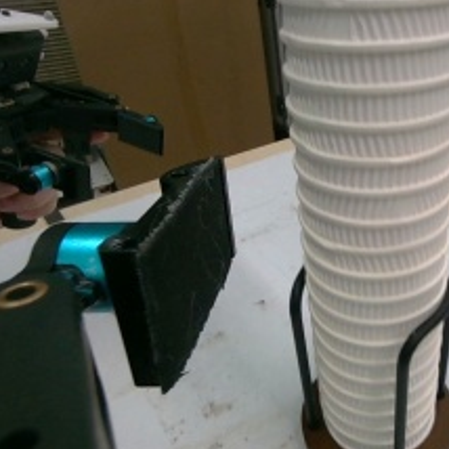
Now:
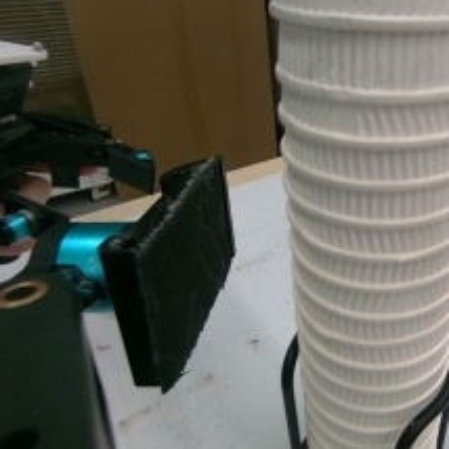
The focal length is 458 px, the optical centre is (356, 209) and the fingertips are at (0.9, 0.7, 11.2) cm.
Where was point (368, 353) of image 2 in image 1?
[369, 282]
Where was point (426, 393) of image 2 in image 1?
[426, 307]
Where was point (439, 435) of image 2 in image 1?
[441, 364]
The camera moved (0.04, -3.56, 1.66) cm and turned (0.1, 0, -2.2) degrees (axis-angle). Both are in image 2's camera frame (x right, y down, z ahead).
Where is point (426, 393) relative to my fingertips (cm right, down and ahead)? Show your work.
In image 1: (426, 307)
Lens distortion: small
Corrected for the turn = (426, 307) rotated by (-0.1, 0, 2.2) degrees = (422, 310)
Disparity in y = 310 − 393 = -83 px
Pixels from centre = 310 − 209 = 101 px
Depth = (focal length × move down − pixels from centre × move ahead) ÷ disparity = (458 × (-3.56) − 101 × 1.66) ÷ (-83) = (-1630.48 − 167.66) ÷ (-83) = -1798.14 ÷ (-83) = 21.7 cm
Right of the camera = (x − centre x) × depth ÷ focal length = (426 − 356) × 21.7 ÷ 458 = 3.3 cm
Down from the camera = (y − centre y) × depth ÷ focal length = (393 − 209) × 21.7 ÷ 458 = 8.7 cm
Offset = (right, down, depth) − fingertips = (3.3, 8.7, 21.7) − (0.9, 0.7, 11.2) = (2.4, 8.0, 10.5) cm
Would closing now pinch that exact spot? no
